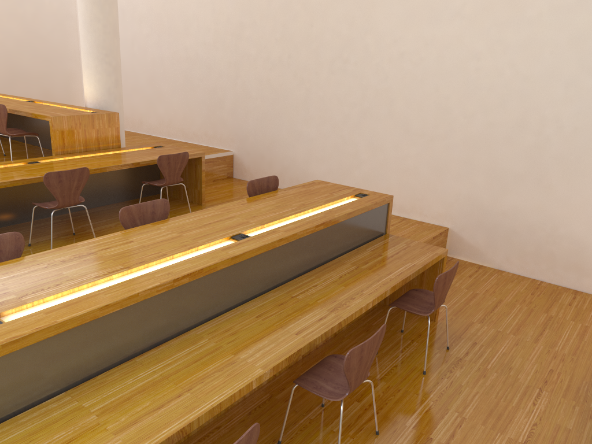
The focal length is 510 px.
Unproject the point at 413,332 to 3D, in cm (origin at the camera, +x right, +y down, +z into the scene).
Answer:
(89, 84, 390)

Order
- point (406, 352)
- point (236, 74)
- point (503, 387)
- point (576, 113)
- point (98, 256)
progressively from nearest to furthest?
point (98, 256)
point (503, 387)
point (406, 352)
point (576, 113)
point (236, 74)

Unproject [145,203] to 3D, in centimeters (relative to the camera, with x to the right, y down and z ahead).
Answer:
(-98, -12, 332)

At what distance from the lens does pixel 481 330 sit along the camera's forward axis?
3.97 metres

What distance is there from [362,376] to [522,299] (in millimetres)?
2616

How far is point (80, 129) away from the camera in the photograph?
526 centimetres

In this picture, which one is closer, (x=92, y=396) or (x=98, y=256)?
(x=92, y=396)

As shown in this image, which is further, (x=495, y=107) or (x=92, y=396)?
(x=495, y=107)

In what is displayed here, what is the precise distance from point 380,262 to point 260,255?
104 cm

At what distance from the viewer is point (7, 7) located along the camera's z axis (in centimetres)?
778

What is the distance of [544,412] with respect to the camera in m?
3.05

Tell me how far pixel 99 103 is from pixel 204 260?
4.01 m

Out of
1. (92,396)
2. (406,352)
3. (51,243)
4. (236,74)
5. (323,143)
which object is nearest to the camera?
(92,396)

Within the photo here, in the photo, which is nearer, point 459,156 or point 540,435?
point 540,435

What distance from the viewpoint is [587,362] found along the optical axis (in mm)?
3598

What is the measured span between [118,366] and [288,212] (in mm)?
1654

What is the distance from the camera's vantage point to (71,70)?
8781 mm

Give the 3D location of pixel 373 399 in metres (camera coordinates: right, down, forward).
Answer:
(0.41, 0.94, 2.71)

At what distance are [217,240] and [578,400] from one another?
2426 millimetres

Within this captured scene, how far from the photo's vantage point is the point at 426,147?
539 centimetres

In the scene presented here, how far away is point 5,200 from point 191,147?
2899mm

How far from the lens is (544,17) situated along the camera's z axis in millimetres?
4480

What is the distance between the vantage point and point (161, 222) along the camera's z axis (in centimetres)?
323
